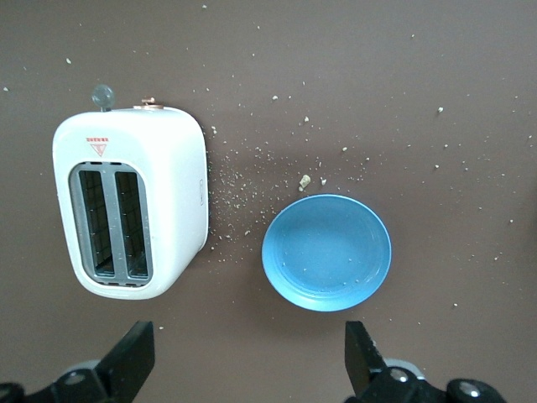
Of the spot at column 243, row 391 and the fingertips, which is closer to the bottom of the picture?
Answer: the spot at column 243, row 391
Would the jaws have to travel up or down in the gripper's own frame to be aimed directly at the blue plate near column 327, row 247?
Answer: down
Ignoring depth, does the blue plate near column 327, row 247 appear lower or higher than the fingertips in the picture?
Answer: higher
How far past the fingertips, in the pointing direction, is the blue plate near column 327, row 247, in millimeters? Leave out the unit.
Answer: 348
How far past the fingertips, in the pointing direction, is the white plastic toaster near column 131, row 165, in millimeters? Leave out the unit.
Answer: 181
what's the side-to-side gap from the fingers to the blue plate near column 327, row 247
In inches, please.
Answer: right by 3.9
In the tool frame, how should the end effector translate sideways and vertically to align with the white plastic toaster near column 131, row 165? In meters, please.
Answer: left by 0.136 / up by 0.087
